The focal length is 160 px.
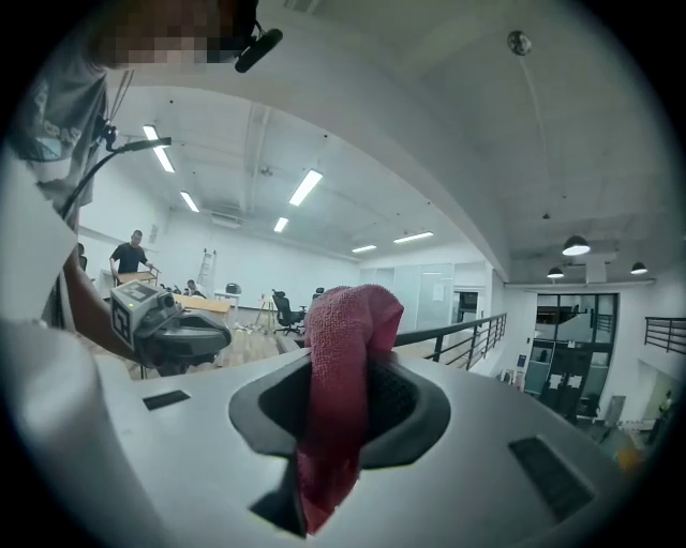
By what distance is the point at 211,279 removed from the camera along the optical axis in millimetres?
4796

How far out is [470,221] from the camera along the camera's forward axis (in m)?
1.572

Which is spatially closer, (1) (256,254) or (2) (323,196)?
(2) (323,196)

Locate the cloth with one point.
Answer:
(341, 374)

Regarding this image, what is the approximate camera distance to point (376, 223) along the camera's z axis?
5401mm

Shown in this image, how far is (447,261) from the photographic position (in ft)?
14.558

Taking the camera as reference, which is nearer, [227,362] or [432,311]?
[227,362]

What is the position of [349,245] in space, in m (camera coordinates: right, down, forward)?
(0.372, -1.159, 7.517)

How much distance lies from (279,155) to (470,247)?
5.326 metres

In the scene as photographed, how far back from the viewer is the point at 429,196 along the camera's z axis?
1340 mm

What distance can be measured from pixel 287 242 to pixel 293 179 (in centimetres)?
299.0

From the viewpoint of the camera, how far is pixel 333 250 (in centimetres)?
723.6

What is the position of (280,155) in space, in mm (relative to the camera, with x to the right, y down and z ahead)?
(-1237, -2303, 2733)

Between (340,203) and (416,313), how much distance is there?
4183mm

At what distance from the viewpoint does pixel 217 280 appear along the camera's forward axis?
16.072 feet

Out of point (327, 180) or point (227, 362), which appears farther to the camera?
point (327, 180)

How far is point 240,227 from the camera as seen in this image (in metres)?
5.051

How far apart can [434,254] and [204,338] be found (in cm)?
569.7
